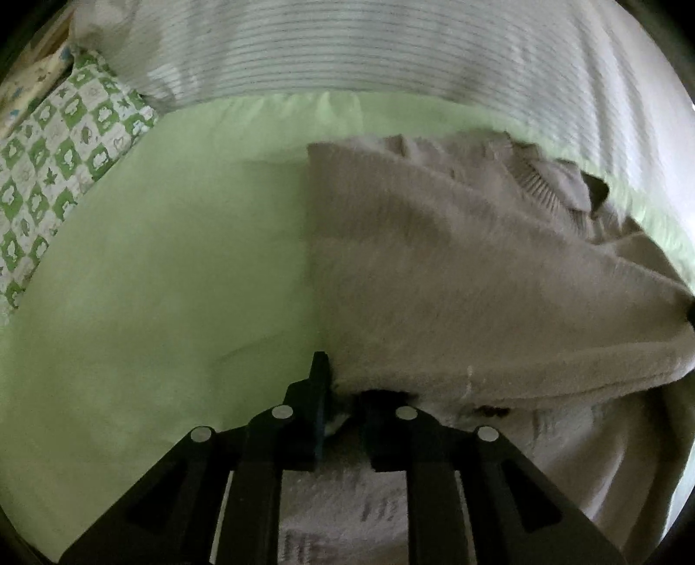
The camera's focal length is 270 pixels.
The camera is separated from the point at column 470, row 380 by 3.7in.
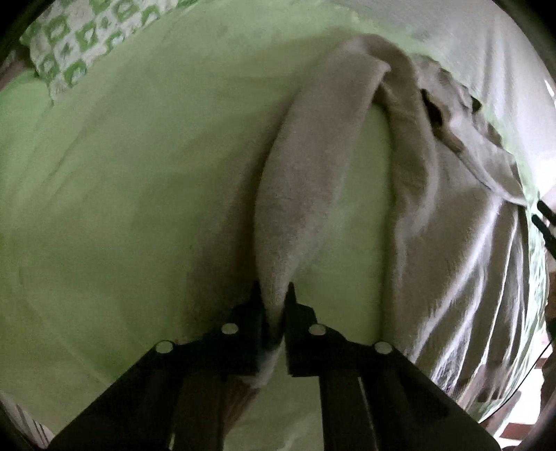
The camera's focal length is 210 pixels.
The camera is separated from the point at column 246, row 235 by 5.1in.
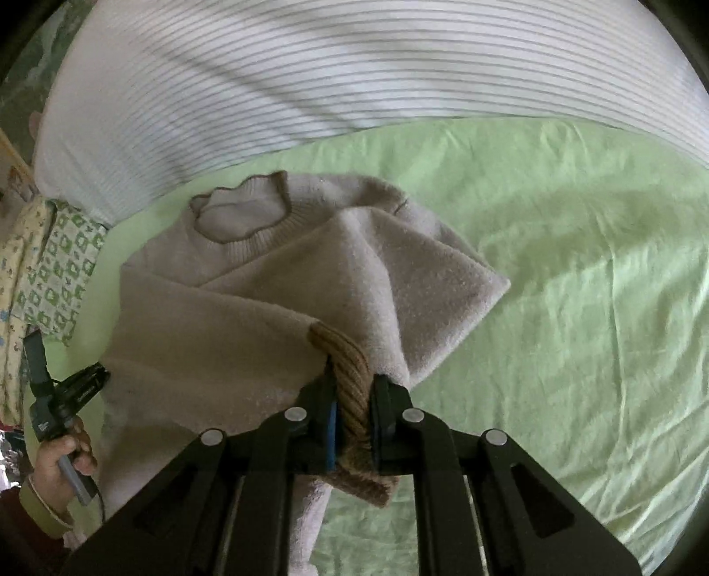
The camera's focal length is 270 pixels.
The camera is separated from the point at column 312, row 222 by 9.0in.
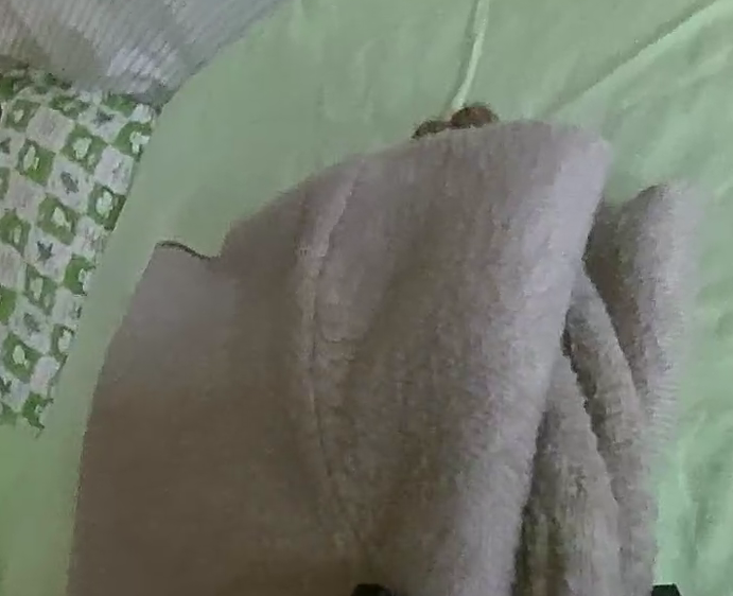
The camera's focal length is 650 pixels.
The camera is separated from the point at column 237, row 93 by 17.1in.
